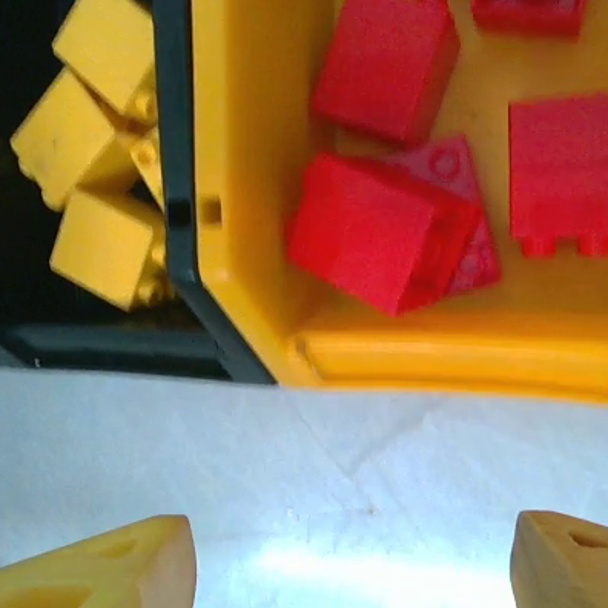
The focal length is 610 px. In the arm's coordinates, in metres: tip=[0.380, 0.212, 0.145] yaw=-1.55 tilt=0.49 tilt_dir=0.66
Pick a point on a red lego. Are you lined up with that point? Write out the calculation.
Red lego: pixel (568, 142)
Where the gripper would land: (460, 390)
Error right in the image ≈ 0.035 m
Error up in the image ≈ 0.077 m
Image right, in the arm's axes = (cos(yaw), sin(yaw)) = (cos(-1.55), sin(-1.55)) = (0.021, -1.000)
Image up, in the arm's axes = (-sin(yaw), cos(yaw)) = (1.000, 0.021)
Move = error right × image right + error up × image up = 0.035 × (0.021, -1.000) + 0.077 × (1.000, 0.021) = (0.078, -0.033) m
Goal = tip + move = (0.380, 0.212) + (0.078, -0.033) = (0.458, 0.179) m
Length of the move = √(0.078² + (-0.033)²) = 0.085 m
Lined up (within 0.02 m)? 0.085 ≥ 0.02, so no
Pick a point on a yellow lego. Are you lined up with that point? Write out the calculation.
Yellow lego: pixel (66, 145)
Where the gripper would land: (460, 390)
Error right in the image ≈ -0.135 m
Error up in the image ≈ 0.091 m
Image right, in the arm's axes = (cos(yaw), sin(yaw)) = (cos(-1.55), sin(-1.55)) = (0.021, -1.000)
Image up, in the arm's axes = (-sin(yaw), cos(yaw)) = (1.000, 0.021)
Move = error right × image right + error up × image up = -0.135 × (0.021, -1.000) + 0.091 × (1.000, 0.021) = (0.088, 0.137) m
Goal = tip + move = (0.380, 0.212) + (0.088, 0.137) = (0.468, 0.349) m
Length of the move = √(0.088² + 0.137²) = 0.163 m
Lined up (within 0.02 m)? 0.163 ≥ 0.02, so no
